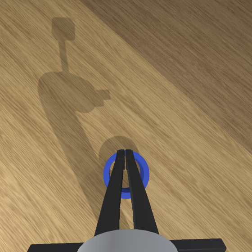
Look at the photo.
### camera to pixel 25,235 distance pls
Around 301 millimeters.

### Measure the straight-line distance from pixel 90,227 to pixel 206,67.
Around 1675 millimeters.

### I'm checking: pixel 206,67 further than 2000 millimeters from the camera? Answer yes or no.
No.

